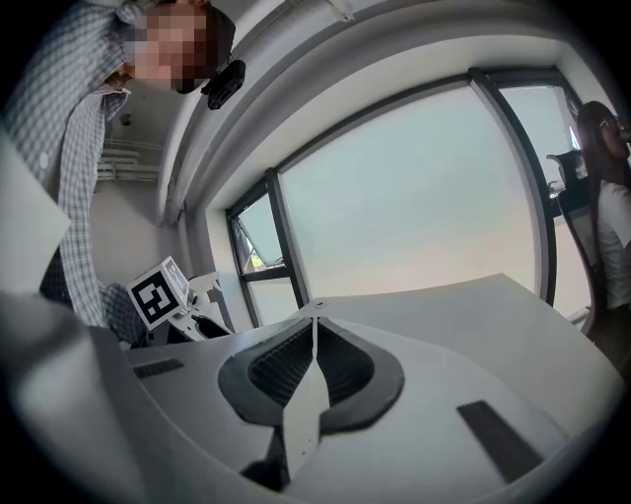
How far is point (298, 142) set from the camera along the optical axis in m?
0.895

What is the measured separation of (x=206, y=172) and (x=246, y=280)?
1.173m

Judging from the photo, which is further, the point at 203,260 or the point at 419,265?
the point at 203,260

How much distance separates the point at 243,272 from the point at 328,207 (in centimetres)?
122.8

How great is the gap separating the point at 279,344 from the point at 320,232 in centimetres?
99.3

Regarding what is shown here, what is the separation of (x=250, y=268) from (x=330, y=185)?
1.278 meters

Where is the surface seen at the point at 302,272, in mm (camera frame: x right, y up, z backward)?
(-108, -182, -1157)

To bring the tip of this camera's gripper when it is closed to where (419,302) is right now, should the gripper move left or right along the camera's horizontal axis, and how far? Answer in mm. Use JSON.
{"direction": "right", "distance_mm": 322}

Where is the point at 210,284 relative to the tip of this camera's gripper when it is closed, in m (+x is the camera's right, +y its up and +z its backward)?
(-0.219, -0.024, -0.170)

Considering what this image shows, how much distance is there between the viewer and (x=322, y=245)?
1.054m

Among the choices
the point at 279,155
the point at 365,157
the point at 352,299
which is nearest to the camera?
the point at 352,299

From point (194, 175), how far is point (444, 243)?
199.6 cm

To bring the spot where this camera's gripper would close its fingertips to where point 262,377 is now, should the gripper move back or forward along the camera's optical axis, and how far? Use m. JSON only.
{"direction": "back", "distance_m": 0.049}

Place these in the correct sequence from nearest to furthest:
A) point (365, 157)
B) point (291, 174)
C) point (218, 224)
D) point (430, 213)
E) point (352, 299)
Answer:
point (352, 299) < point (430, 213) < point (365, 157) < point (291, 174) < point (218, 224)

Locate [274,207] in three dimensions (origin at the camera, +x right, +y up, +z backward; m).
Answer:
(-0.331, 0.336, -1.147)

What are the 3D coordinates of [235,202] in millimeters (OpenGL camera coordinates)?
(-904, 525, -1512)

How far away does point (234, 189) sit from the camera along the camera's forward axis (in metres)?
1.250

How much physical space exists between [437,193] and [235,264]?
187.8cm

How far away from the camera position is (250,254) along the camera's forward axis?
166.2 cm

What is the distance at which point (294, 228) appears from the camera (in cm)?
117.0

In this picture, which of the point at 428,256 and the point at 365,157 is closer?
the point at 428,256

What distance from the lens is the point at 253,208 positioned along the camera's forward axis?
4.763 feet

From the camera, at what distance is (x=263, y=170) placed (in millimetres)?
1126

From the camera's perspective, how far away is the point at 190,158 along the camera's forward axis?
0.836 m

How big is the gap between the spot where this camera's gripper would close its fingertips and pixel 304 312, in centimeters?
51.4

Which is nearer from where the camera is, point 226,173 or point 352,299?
point 352,299

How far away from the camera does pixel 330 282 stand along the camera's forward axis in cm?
106.2
